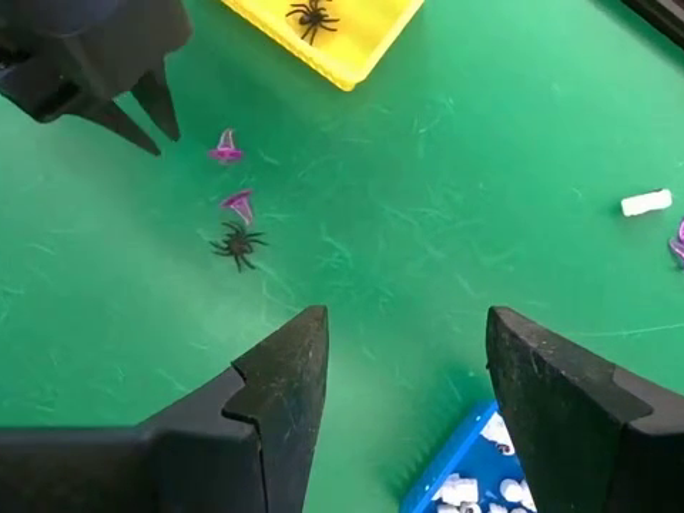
Prompt: Taking the yellow plastic basket at column 346, row 50 as the reference point, is the black spider at column 237, row 247 to the right or to the left in the picture?
Response: Left

Prompt: Vertical direction only, in the image: which way is the black spider at column 237, row 247 from the yellow plastic basket at column 346, row 50, up or down?
Response: Down

